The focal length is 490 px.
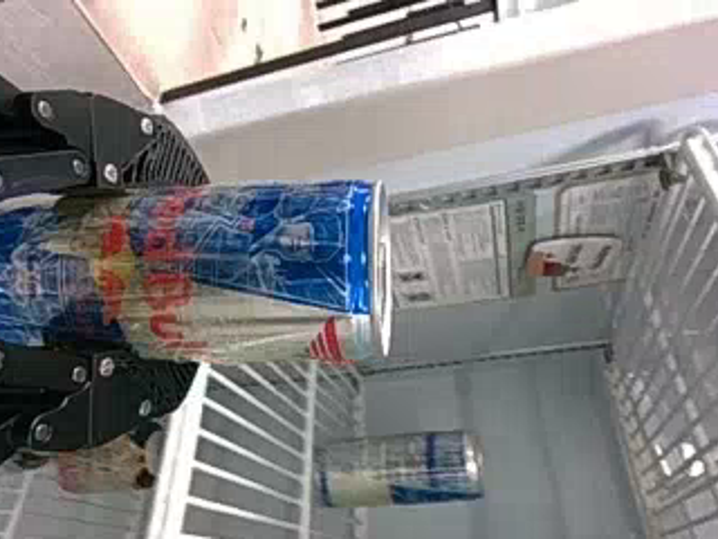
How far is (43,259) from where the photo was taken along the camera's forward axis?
5.48 inches

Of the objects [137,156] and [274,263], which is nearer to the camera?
[274,263]

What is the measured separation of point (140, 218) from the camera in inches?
5.52

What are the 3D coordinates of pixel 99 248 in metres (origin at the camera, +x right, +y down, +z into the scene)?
(-0.073, -0.006, 0.138)

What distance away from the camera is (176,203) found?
0.143 metres

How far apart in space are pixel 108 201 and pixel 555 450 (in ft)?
1.695

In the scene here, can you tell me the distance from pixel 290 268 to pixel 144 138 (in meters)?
0.070

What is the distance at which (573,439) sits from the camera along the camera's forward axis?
521 millimetres

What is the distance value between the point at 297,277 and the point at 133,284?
47 mm

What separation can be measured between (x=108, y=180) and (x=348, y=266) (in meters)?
0.076

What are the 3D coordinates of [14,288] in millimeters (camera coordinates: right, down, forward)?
(-99, 6, 139)

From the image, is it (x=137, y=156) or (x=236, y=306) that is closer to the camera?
(x=236, y=306)

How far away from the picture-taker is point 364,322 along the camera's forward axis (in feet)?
0.418

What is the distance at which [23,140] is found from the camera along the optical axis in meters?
0.124

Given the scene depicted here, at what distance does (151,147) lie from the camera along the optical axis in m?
0.159

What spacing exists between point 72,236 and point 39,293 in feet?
0.060

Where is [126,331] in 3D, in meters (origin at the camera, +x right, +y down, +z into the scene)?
(-0.066, 0.018, 0.139)

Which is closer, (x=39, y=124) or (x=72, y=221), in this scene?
(x=39, y=124)

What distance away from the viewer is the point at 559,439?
0.524 metres

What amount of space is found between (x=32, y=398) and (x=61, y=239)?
0.047 metres

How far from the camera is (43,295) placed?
0.453 feet
